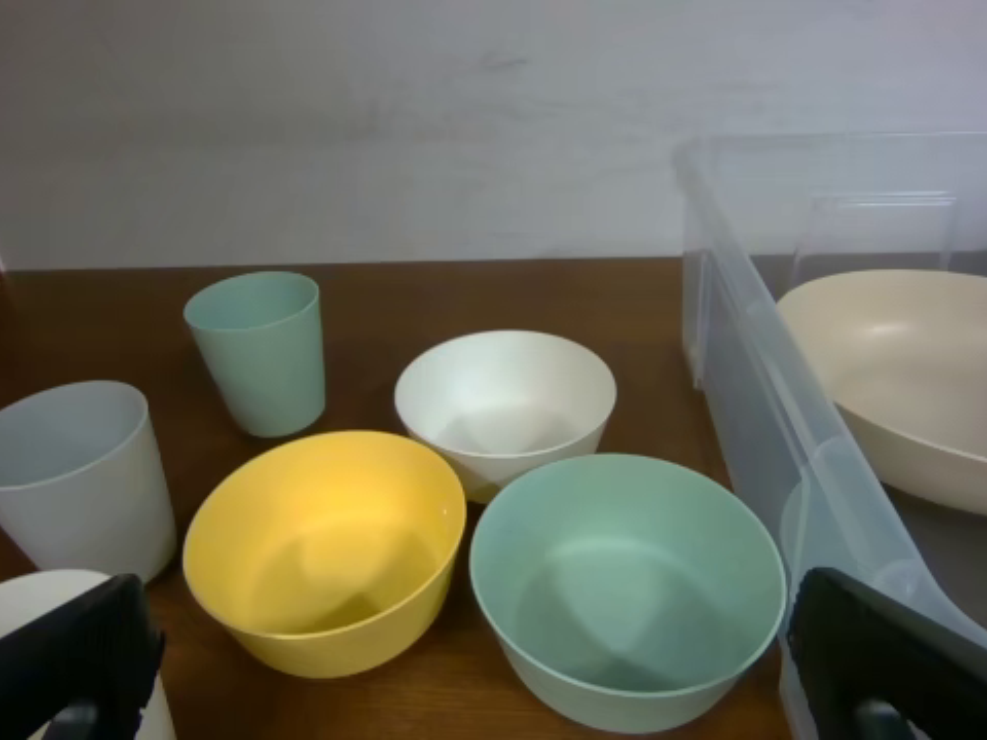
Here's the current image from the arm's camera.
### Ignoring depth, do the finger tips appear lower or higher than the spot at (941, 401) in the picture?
Lower.

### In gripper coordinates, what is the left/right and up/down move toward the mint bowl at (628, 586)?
6.6 cm right; 14.8 cm down.

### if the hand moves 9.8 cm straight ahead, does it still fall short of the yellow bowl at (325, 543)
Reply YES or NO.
YES.

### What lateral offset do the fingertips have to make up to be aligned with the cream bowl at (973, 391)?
30.3 cm right.

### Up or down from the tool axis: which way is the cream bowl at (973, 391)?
Down.

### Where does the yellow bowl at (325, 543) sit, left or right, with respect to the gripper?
Left.

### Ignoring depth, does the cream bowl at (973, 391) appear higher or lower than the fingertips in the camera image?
Higher.

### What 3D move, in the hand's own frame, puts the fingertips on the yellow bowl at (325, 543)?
7.3 cm left; 13.7 cm down; 17.3 cm forward.

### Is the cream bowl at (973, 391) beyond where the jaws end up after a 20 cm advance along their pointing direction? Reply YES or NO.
YES.

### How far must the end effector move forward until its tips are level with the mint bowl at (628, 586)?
15.7 cm.

